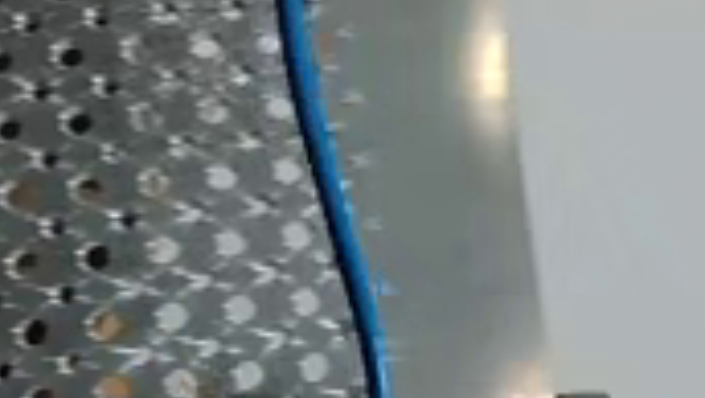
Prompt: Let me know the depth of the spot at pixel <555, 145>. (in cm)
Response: 42.4 cm

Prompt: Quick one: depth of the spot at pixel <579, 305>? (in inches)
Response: 16.0 in

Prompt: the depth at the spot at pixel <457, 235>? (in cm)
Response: 37.7 cm

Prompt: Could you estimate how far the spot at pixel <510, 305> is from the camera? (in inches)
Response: 14.8 in

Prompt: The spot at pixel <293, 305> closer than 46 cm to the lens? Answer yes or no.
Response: yes

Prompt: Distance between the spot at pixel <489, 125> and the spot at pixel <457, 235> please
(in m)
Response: 0.036 m

